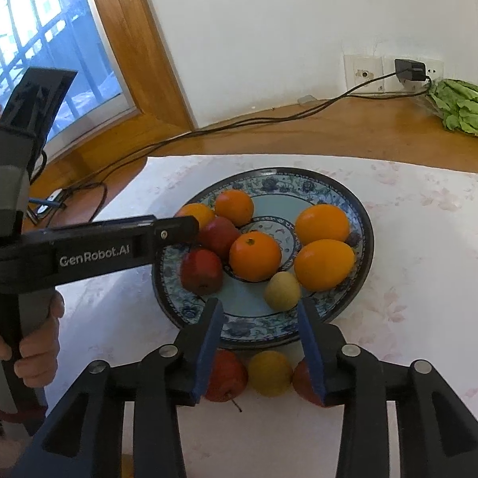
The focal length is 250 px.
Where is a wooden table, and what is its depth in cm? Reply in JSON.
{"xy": [380, 132], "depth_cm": 31.0}
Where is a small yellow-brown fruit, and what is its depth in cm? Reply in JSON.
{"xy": [281, 291], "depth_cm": 14.6}
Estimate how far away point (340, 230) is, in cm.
15.9
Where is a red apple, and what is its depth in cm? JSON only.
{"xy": [226, 376], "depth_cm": 11.6}
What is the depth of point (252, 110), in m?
0.459
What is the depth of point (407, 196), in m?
0.206
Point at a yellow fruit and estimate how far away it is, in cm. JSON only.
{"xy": [269, 372], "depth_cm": 11.7}
